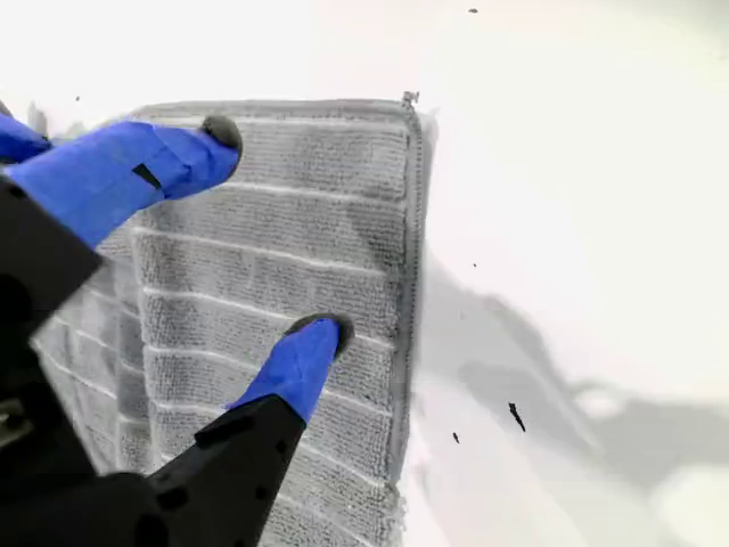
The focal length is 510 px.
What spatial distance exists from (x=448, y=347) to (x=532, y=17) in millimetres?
91

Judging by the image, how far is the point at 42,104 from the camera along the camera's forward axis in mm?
246

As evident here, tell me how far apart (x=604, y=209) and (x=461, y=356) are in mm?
57

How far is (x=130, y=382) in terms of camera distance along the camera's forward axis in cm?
24.2

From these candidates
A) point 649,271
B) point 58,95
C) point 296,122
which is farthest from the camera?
point 58,95

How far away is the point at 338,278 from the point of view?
0.168 m

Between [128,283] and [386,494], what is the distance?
0.146m

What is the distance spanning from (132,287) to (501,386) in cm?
16.8

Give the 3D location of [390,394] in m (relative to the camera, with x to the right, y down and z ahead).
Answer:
(0.007, 0.040, 0.167)

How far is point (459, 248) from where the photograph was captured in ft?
0.484

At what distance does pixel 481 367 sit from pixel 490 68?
8.2 centimetres

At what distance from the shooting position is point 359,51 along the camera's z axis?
6.10 inches

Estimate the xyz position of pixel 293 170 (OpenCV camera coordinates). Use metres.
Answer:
(-0.025, -0.034, 0.173)

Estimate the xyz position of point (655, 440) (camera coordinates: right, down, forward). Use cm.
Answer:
(7.2, 4.2, 12.9)

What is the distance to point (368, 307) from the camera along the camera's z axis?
16.5 centimetres

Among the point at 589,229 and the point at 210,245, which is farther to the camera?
the point at 210,245

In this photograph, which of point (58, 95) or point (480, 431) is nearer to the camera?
point (480, 431)

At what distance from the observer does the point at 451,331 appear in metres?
0.153

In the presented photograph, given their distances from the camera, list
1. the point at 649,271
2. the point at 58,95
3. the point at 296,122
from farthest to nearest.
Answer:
the point at 58,95 > the point at 296,122 > the point at 649,271

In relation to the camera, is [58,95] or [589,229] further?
[58,95]

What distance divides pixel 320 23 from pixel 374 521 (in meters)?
0.165

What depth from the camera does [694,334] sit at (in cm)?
12.1

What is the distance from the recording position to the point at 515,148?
0.444ft
